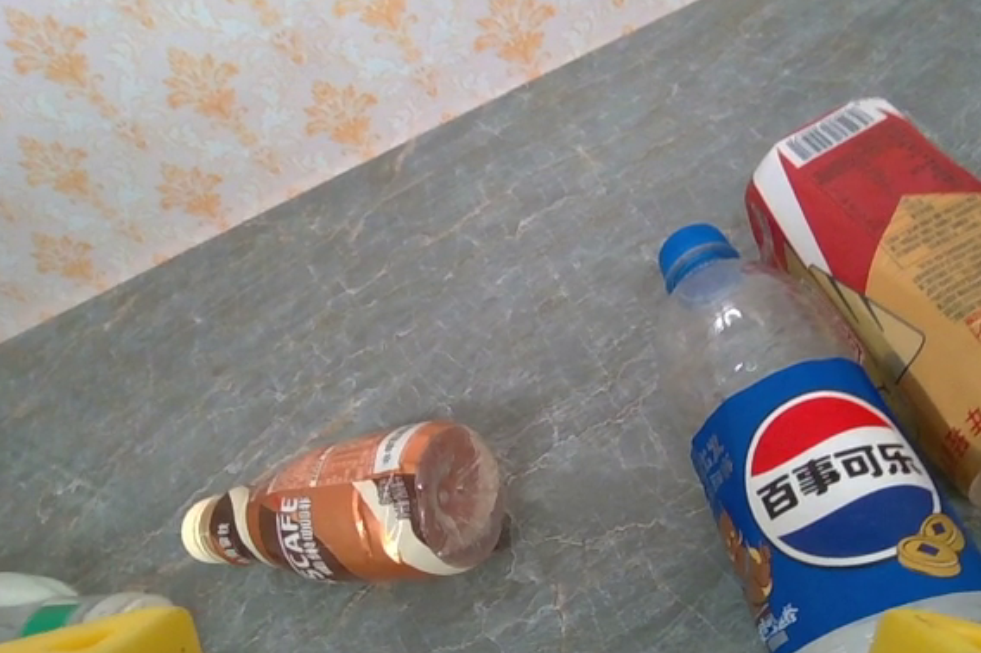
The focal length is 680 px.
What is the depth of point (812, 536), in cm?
17.8
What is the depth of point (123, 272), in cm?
58.7
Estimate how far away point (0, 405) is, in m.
0.549
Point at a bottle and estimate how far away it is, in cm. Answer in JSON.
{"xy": [838, 526], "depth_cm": 17.5}
